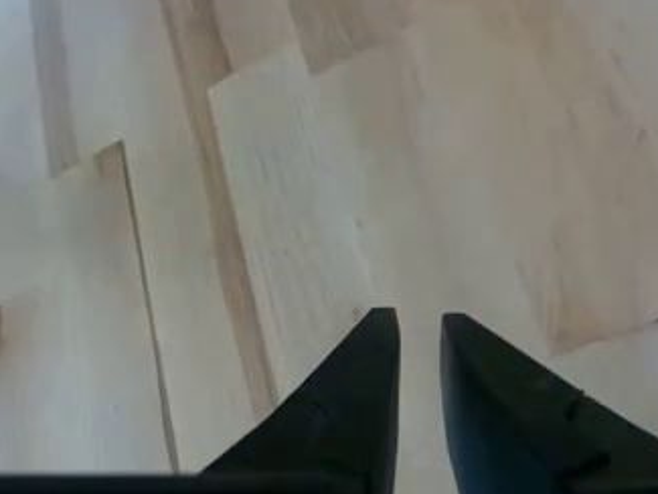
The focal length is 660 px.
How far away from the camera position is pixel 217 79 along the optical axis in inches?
10.37

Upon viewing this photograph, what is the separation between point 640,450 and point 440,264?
144 mm

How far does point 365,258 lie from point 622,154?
0.279 ft

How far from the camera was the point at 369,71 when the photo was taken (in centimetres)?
23.2

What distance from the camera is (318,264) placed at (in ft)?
0.73

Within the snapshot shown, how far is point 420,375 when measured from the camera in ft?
0.66

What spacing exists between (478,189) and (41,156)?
0.669 ft

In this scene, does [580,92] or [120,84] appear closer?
[580,92]

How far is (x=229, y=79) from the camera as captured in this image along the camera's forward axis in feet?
0.85

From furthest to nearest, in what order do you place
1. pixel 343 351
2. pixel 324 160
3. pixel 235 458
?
pixel 324 160, pixel 343 351, pixel 235 458

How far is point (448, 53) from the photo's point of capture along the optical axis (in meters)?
0.22

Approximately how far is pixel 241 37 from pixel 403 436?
0.17 meters

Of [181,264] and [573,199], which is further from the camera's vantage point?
[181,264]

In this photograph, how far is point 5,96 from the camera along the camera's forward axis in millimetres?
323

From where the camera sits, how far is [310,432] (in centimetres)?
6.7

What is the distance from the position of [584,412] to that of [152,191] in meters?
0.22

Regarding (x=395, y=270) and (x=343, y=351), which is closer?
(x=343, y=351)

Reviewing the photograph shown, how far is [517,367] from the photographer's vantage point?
0.271ft

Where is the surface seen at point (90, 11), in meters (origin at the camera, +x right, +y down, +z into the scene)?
(-0.112, -0.111, 0.309)

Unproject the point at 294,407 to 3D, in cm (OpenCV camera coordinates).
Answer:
(-0.4, 1.8, 7.3)

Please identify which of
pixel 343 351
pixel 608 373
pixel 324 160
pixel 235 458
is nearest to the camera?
pixel 235 458

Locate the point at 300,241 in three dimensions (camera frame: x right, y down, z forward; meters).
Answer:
(-0.010, -0.002, 0.230)

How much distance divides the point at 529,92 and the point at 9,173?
0.779 ft
